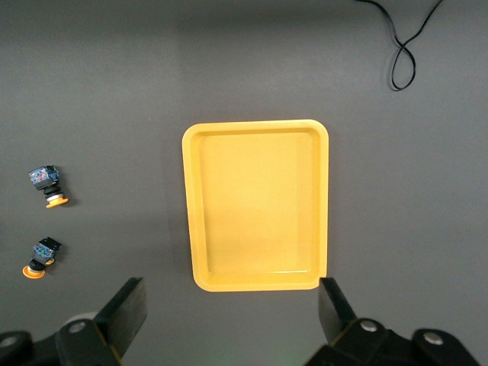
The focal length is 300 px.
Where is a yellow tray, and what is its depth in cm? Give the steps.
Position in the image: (256, 183)
Edges: (254, 122), (260, 290)
Span in pixels = sqrt((260 - 254)^2 + (290 - 122)^2) = 168 px
True span: about 33.1 cm
Depth = focal length * true span / span in pixels = 300 * 33.1 / 168 = 59.1 cm
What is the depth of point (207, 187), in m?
0.577
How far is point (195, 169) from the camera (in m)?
0.557
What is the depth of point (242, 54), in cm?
52.9
